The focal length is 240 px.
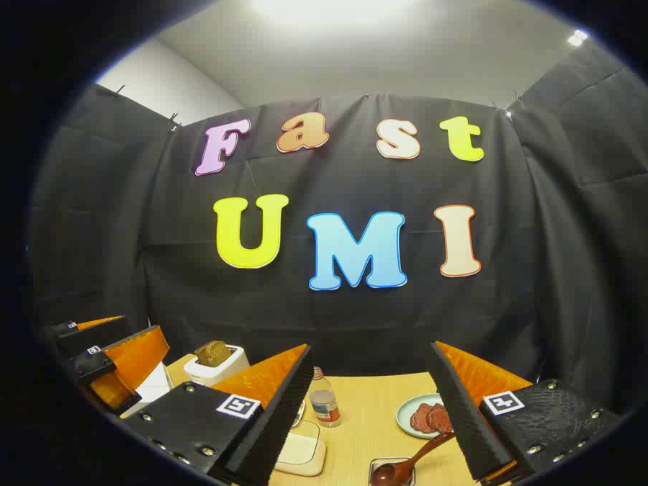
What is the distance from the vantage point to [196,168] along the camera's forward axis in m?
0.95

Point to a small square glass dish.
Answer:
(392, 483)

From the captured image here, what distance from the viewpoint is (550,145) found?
545 millimetres

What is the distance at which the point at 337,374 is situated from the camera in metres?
0.76

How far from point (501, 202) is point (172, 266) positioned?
4.773ft

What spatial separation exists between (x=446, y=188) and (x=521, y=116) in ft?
2.44

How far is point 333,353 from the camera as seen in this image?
77.6 cm

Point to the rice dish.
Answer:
(301, 451)

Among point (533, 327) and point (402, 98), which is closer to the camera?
point (533, 327)

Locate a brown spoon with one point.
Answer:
(410, 461)

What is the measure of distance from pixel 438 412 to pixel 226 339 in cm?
84.2

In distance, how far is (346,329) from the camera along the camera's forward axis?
2.568 ft

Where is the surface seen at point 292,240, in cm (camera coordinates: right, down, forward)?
(-11.9, -1.2, 86.8)

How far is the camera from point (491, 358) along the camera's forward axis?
62.9cm

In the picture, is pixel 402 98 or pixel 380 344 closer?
pixel 380 344

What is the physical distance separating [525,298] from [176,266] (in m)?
1.48

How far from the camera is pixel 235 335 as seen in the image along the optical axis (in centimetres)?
84.8

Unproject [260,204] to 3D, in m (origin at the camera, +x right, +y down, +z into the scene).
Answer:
(-0.262, -0.173, 0.906)

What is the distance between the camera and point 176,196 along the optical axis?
914 millimetres
